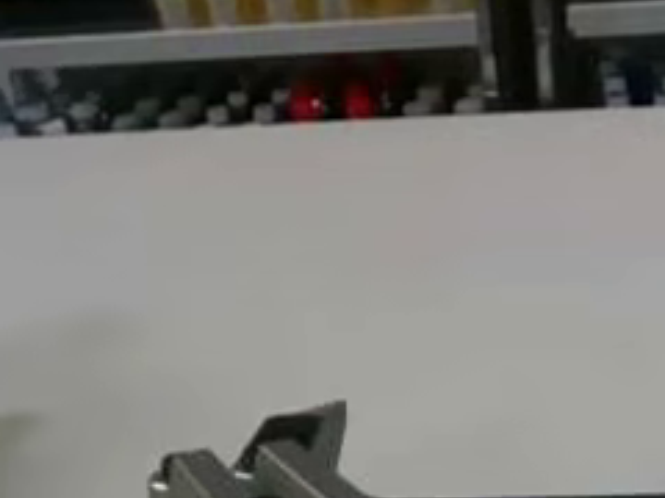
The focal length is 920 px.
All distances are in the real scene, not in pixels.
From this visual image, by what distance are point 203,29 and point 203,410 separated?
88.2 cm

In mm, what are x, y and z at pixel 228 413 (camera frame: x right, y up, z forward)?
(-41, -69, 405)

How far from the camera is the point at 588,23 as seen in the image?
103.3 cm

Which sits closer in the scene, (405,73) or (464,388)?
(464,388)

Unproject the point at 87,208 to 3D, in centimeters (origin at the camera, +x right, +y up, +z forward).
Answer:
(-14.7, 2.6, 60.7)

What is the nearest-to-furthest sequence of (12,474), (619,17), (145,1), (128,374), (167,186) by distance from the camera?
1. (12,474)
2. (128,374)
3. (167,186)
4. (619,17)
5. (145,1)

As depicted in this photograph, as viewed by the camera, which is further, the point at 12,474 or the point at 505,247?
the point at 505,247

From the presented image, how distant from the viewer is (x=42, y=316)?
50.6 cm

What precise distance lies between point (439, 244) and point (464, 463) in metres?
0.164

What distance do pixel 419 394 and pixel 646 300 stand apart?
11.6cm

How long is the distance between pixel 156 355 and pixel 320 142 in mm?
229

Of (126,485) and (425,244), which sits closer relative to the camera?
(126,485)

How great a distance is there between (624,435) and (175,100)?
120.3 centimetres

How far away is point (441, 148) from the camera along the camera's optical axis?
0.590 m

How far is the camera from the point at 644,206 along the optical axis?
18.97 inches

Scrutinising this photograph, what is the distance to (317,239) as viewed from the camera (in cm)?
52.0

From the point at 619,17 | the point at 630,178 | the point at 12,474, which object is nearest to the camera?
the point at 12,474

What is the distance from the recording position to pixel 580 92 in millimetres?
1072

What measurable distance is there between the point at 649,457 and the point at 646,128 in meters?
0.292

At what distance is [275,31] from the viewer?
117.1 centimetres

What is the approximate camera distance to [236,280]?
498mm

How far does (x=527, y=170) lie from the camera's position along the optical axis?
1.777 feet

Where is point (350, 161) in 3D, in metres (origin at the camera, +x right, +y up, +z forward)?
(0.014, 0.056, 0.598)
